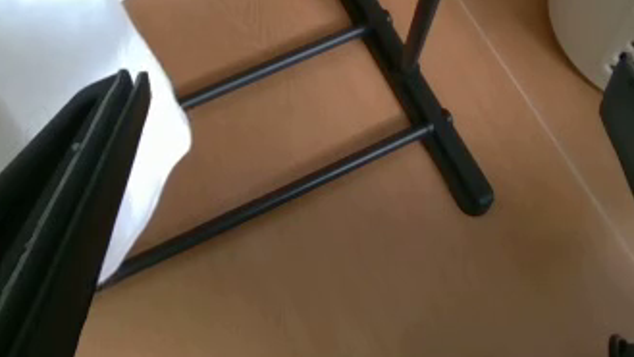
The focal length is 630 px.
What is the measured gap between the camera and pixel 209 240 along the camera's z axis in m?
0.79

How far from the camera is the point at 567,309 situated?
0.76 metres

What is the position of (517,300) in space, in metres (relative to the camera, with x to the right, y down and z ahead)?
(0.239, 0.143, 0.763)

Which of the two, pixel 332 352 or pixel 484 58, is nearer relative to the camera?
pixel 332 352

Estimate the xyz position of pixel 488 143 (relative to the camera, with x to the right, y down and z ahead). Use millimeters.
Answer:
(226, -47, 828)

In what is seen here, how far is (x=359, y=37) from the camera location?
877 mm

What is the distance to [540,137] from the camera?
83.1 cm

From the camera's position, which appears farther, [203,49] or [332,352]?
[203,49]

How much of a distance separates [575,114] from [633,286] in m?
0.23

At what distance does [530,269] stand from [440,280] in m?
0.11

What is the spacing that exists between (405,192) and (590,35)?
0.30 m

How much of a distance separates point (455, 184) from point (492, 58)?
0.670 ft

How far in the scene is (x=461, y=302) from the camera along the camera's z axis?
762 mm

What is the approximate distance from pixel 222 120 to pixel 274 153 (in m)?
0.08

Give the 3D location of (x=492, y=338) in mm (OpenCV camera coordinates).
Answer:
(204, 184, 749)

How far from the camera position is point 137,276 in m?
0.77

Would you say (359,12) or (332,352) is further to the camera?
(359,12)

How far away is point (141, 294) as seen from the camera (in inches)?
30.14

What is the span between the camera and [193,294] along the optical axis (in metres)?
0.77

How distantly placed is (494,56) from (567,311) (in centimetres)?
35.0

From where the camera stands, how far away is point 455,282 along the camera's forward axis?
77.0 centimetres
